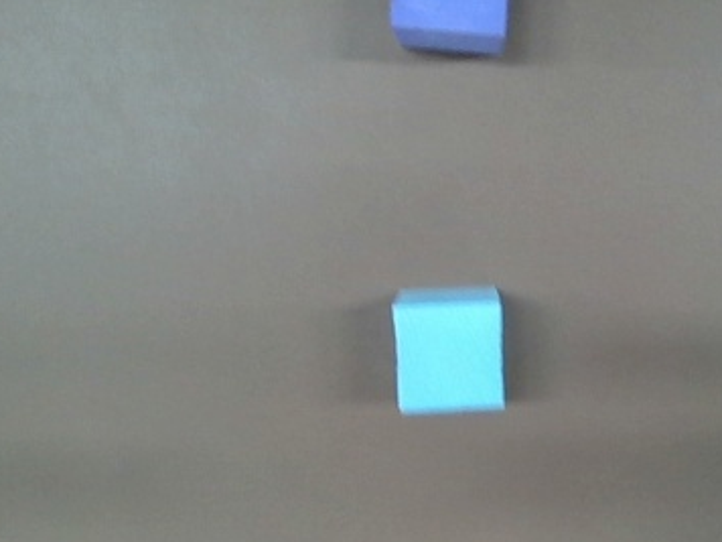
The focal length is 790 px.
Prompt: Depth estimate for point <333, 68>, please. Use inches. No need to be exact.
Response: About 19 in

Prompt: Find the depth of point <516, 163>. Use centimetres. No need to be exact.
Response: About 48 cm

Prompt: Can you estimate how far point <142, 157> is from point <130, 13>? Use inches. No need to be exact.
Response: About 3 in

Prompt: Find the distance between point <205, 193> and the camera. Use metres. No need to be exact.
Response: About 0.50 m

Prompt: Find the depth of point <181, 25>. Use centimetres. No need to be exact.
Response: About 49 cm

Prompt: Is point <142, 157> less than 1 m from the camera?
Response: Yep

